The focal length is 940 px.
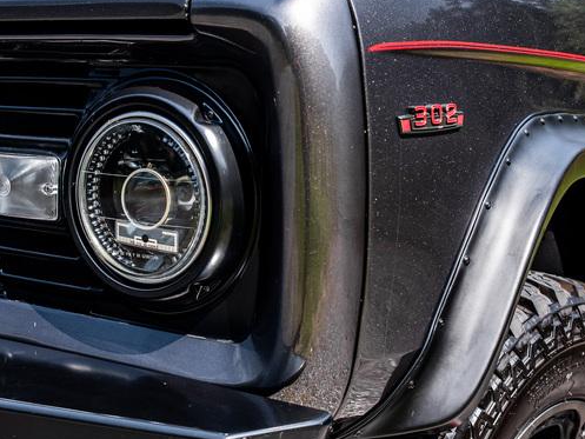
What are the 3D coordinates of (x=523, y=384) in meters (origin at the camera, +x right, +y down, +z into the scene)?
(0.38, 0.27, 1.55)

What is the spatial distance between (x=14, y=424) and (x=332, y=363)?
0.43m

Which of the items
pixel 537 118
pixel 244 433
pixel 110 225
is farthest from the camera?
pixel 537 118

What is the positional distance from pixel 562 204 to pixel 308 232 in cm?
89

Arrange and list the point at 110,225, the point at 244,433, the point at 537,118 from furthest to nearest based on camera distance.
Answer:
1. the point at 537,118
2. the point at 110,225
3. the point at 244,433

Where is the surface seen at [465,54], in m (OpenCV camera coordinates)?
(0.27, -0.26, 1.48)

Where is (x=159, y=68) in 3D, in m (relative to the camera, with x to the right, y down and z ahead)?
(-0.19, -0.22, 1.37)

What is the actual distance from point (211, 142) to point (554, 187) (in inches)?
23.6

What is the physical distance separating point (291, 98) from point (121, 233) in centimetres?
32

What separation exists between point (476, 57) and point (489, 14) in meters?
0.09

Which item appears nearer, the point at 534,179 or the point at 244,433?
the point at 244,433

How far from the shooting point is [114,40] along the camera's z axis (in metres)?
1.35

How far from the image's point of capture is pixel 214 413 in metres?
1.22

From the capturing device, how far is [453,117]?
4.76ft

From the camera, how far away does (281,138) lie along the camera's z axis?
1.27 meters

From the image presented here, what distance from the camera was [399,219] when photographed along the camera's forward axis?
137 cm

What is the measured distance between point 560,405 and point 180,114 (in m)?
0.89

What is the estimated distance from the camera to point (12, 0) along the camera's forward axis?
1399 mm

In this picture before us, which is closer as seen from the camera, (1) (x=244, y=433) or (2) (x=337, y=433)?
(1) (x=244, y=433)

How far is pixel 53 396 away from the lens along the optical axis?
4.11 ft

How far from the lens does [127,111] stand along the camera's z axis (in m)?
1.33

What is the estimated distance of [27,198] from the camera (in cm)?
147
